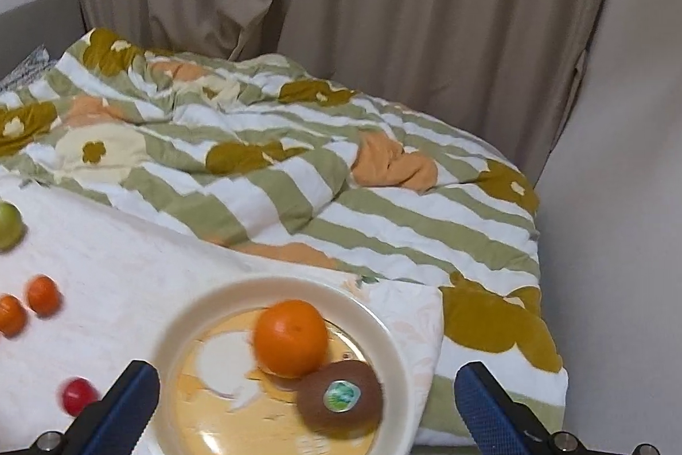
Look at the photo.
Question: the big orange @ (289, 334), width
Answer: Probably around 5.4 cm.

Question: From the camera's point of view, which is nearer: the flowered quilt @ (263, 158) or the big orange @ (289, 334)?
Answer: the big orange

